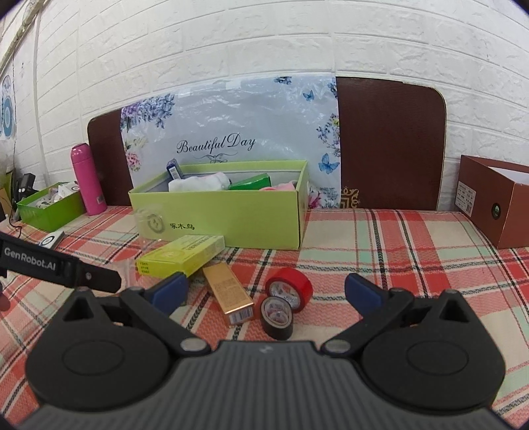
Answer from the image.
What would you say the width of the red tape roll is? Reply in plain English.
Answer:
My estimate is 1.8 in.
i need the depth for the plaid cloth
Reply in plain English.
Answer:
The plaid cloth sits about 11.6 in away.
